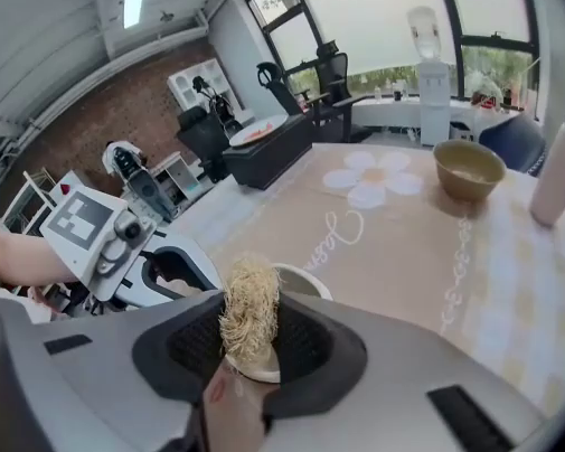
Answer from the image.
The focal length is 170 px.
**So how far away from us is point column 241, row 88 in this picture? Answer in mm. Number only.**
2640

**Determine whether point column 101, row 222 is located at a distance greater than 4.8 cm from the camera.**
yes

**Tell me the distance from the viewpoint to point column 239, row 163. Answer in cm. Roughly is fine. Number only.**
36

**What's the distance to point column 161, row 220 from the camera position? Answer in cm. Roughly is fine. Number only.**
238

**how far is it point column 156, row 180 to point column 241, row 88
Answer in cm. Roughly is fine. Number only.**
243

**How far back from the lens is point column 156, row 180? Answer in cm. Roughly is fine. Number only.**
206

